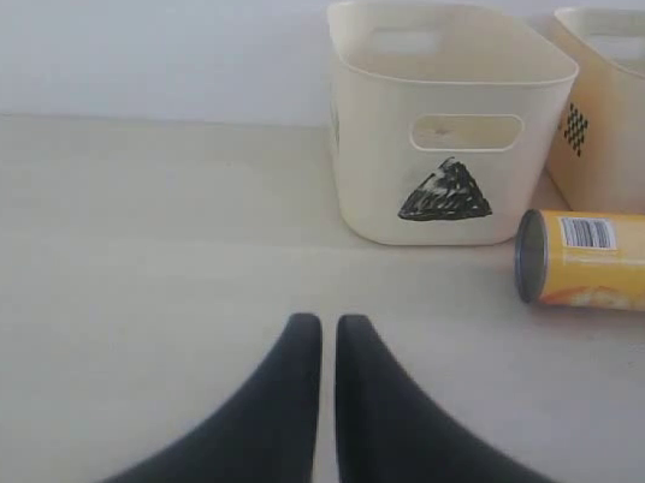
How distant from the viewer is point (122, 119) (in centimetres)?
69.6

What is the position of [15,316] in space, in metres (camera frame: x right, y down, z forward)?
(-0.205, 0.050, 0.408)

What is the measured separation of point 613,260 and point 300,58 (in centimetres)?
41.4

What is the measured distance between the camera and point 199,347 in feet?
1.27

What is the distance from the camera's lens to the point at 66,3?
62.2 centimetres

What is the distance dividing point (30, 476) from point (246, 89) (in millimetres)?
472

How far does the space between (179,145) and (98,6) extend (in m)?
0.17

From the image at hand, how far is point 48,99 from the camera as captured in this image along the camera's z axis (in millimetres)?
685

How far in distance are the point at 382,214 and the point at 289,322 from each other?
0.13 metres

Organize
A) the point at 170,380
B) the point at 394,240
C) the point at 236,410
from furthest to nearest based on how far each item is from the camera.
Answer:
the point at 394,240, the point at 170,380, the point at 236,410

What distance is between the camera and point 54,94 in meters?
0.68

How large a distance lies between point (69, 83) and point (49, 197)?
0.20 m

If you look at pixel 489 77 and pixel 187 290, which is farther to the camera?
pixel 489 77

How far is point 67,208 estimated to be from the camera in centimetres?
52.7

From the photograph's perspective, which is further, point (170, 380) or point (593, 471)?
point (170, 380)

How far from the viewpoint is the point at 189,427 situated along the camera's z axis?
13.18 inches

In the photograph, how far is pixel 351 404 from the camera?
0.08 meters

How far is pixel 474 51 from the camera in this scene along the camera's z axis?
0.61m

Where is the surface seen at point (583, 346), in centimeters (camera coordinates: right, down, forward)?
(17.3, 7.0, 39.6)

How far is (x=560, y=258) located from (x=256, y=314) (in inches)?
7.98

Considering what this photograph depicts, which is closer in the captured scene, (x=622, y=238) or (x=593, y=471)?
(x=593, y=471)

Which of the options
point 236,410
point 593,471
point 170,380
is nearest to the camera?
point 236,410

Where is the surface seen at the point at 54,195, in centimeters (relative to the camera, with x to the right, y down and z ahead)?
(-24.2, -4.2, 54.4)
